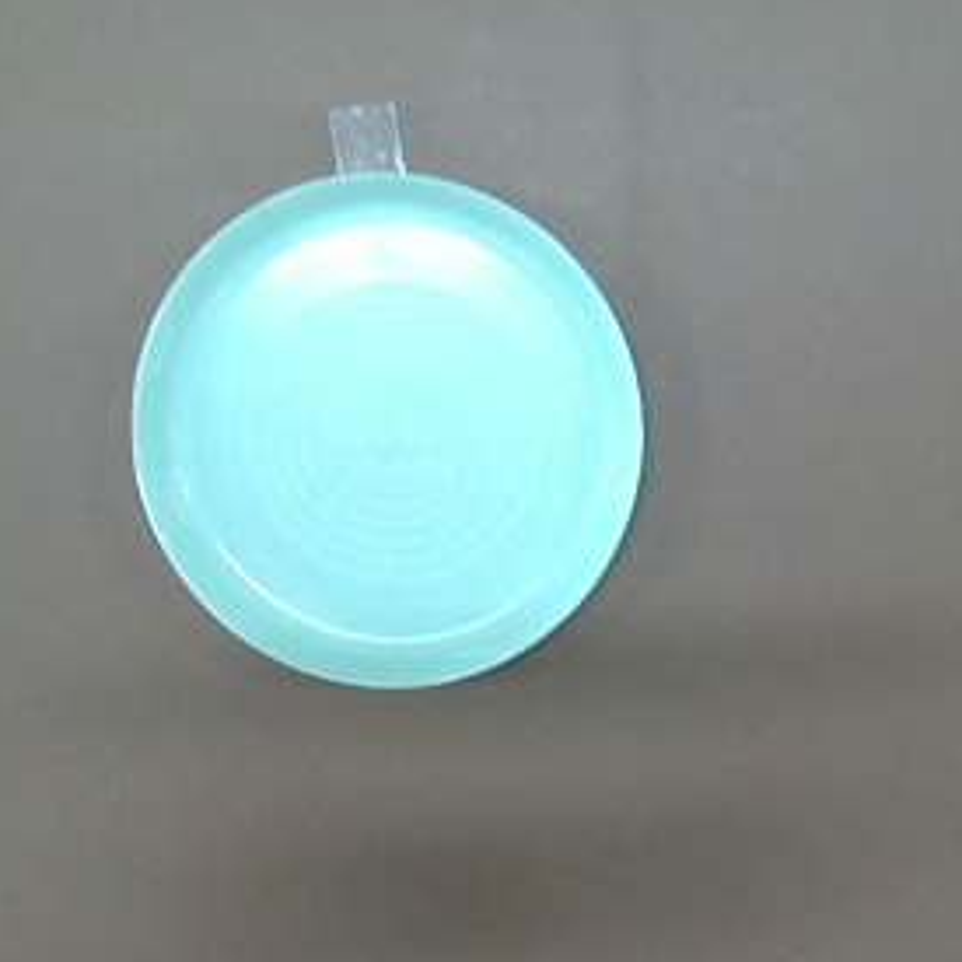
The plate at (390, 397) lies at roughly 49.9cm from the camera.
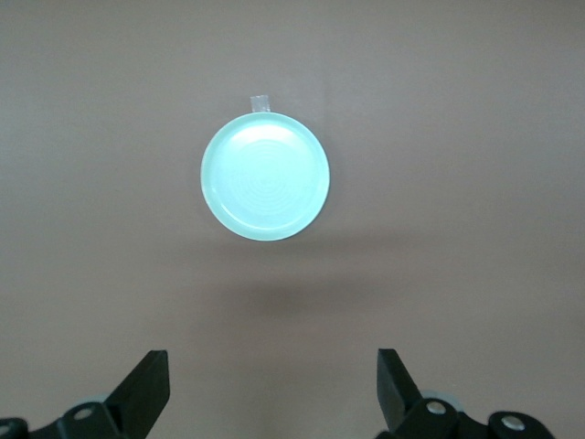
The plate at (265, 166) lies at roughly 52.1cm from the camera.
